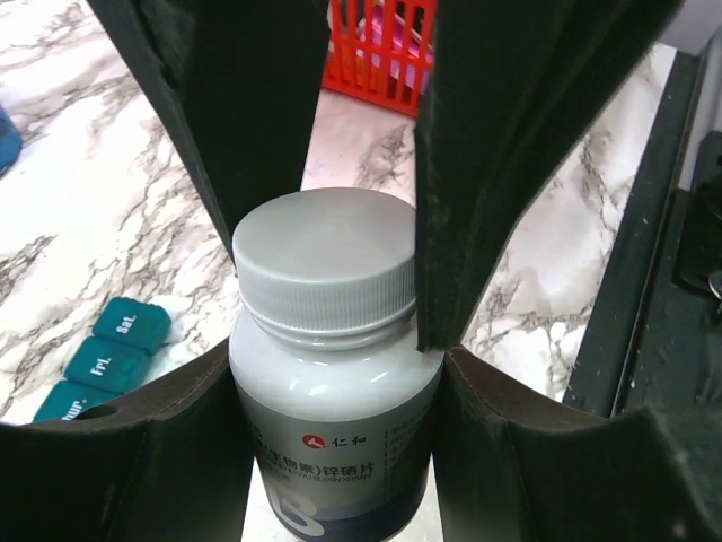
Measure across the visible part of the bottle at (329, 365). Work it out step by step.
Real span ≈ 4.5 cm
Opposite edges: (231, 365), (440, 365)
Span in the image = 440 − 231 = 209 px
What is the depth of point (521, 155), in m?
0.059
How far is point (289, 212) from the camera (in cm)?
9.2
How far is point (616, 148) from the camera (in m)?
0.414
